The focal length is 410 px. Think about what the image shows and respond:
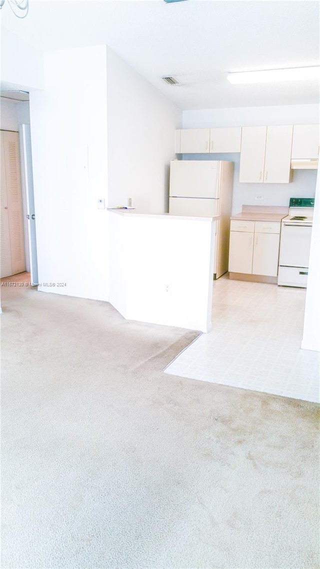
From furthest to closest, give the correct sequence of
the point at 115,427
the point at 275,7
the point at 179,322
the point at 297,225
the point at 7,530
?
the point at 297,225, the point at 179,322, the point at 275,7, the point at 115,427, the point at 7,530

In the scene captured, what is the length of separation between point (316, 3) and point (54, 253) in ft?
11.4

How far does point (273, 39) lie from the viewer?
144 inches

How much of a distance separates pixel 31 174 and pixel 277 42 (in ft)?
9.81

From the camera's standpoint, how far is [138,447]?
2172mm

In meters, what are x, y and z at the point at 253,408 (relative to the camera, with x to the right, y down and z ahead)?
(0.58, 0.77, 2.56)

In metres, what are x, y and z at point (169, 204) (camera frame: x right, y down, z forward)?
(0.14, -1.18, 6.08)

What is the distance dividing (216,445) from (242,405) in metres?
0.47

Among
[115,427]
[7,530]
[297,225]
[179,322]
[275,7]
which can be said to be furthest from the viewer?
[297,225]

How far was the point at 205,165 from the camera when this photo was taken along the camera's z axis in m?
5.71

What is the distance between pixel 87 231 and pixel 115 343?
1620 millimetres

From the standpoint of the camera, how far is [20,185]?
5734 millimetres

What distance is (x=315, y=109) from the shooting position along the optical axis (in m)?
5.86

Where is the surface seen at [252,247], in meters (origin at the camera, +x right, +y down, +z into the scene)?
(1.28, -0.51, 5.76)

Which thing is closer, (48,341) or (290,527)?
(290,527)

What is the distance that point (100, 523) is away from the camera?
1688 millimetres

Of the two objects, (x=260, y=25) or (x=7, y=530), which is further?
(x=260, y=25)

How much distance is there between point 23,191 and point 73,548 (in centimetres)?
502

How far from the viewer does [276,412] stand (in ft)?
8.27

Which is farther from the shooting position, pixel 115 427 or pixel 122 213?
pixel 122 213

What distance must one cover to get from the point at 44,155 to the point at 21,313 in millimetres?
1826

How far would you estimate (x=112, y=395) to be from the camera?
2.67 metres

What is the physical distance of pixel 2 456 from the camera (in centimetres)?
208
